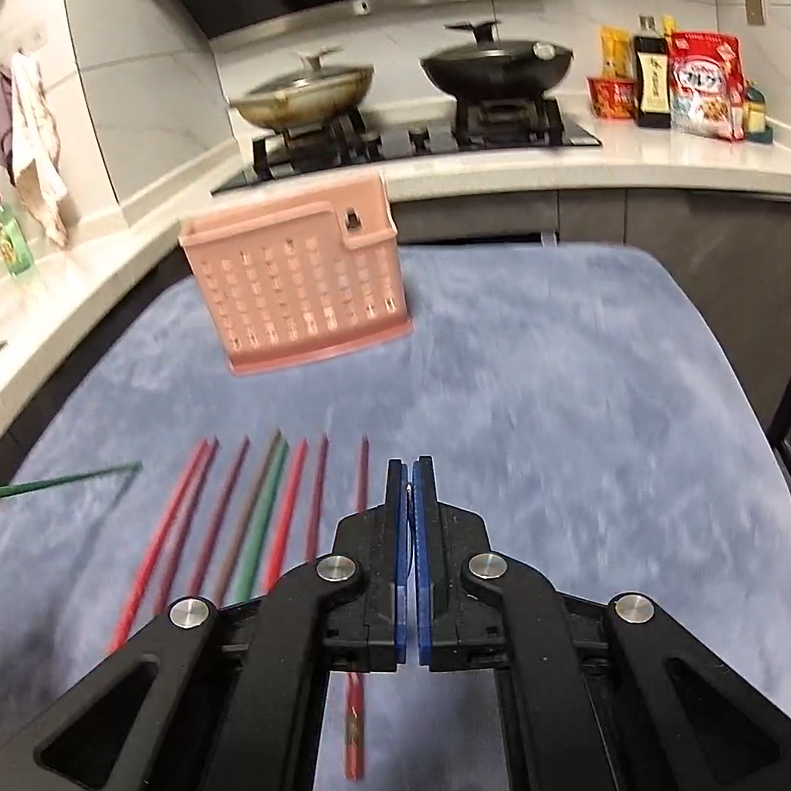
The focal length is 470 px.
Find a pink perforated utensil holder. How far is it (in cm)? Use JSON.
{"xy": [299, 279], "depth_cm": 39.5}
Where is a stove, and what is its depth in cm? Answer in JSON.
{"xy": [501, 125], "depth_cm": 86.9}
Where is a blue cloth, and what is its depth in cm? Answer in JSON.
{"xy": [577, 405], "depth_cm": 34.5}
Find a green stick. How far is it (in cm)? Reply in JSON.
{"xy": [253, 549], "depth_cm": 27.9}
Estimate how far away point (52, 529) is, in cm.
30.0
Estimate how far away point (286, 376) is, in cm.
42.8
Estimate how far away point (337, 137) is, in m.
0.942
